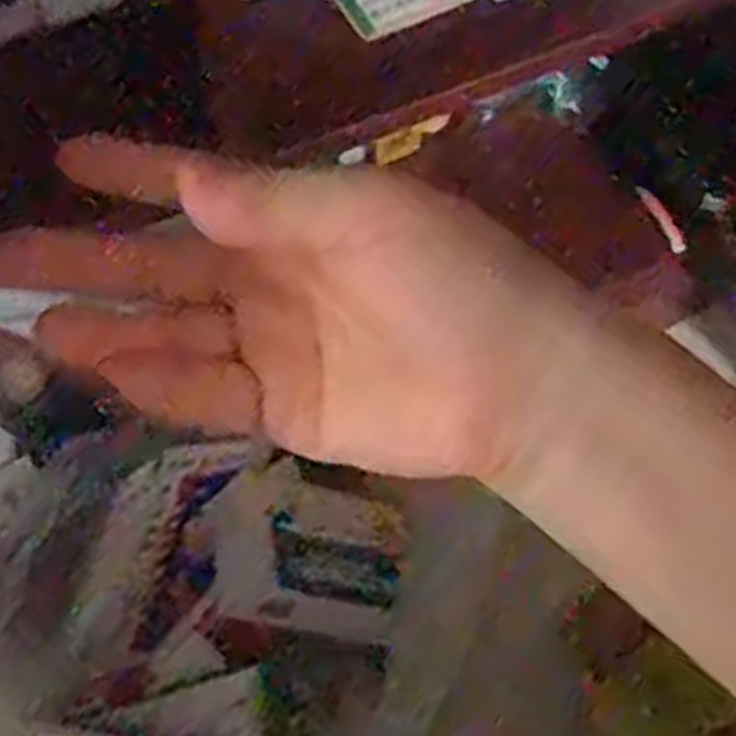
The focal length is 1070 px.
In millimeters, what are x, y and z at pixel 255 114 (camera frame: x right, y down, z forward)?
(-65, -146, 605)

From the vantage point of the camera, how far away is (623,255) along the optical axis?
24.76 inches

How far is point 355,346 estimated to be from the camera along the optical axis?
0.868ft

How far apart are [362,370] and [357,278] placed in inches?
0.96

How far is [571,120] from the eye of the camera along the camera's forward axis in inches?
23.91

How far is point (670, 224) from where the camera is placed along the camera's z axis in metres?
0.622

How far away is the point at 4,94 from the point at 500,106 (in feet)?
0.910

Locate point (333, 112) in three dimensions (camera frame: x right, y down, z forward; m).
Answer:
(-0.020, -0.147, 0.604)

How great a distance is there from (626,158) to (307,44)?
0.199 metres

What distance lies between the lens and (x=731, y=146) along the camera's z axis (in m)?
0.604

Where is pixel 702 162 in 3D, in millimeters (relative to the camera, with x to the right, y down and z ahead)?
(197, -119, 610)

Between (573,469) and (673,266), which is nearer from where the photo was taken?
(573,469)

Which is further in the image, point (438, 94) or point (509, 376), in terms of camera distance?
point (438, 94)

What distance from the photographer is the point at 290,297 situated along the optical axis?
0.289m

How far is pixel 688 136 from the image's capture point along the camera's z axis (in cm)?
61.6

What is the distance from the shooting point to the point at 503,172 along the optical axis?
0.624 meters

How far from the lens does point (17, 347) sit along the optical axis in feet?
2.402

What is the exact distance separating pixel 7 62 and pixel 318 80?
0.558 ft

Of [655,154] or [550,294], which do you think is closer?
[550,294]

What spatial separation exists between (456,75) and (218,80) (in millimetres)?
137
